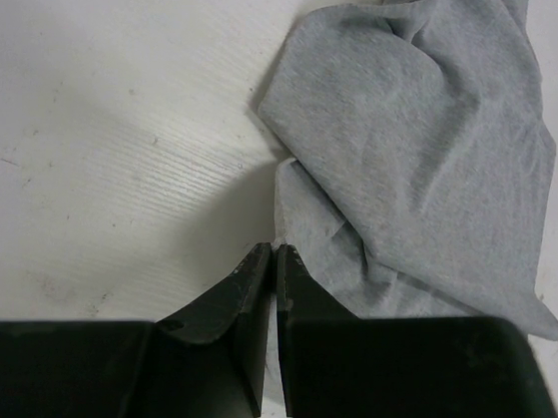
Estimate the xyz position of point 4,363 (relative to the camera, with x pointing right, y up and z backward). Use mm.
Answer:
(-23, -13, -32)

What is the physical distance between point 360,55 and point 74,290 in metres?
0.22

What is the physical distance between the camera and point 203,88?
0.21 metres

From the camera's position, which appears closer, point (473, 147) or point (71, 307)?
point (71, 307)

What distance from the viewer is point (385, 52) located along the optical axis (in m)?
0.27

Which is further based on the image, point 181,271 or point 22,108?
point 181,271

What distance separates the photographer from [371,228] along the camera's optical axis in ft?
0.83

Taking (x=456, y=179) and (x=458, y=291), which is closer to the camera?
(x=458, y=291)

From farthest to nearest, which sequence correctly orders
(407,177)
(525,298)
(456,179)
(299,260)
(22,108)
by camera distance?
(525,298)
(456,179)
(407,177)
(22,108)
(299,260)

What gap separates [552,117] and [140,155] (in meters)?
0.47

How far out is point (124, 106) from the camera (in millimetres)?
189

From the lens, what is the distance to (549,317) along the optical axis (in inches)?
14.79

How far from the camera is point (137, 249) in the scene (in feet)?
0.63

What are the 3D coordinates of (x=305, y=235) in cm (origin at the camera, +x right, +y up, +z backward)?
(1.6, -1.6, -23.4)

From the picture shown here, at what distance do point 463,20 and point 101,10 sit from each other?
1.008ft

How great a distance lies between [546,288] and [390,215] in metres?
0.29

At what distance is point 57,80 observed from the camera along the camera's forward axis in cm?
17.4

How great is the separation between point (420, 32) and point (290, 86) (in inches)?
5.01

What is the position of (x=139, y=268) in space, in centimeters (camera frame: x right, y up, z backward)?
(-6.9, -2.9, -19.2)

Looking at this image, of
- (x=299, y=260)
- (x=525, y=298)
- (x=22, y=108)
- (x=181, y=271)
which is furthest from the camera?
(x=525, y=298)

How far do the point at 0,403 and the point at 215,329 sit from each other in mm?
43

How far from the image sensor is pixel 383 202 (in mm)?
265

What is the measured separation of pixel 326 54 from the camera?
0.25 meters
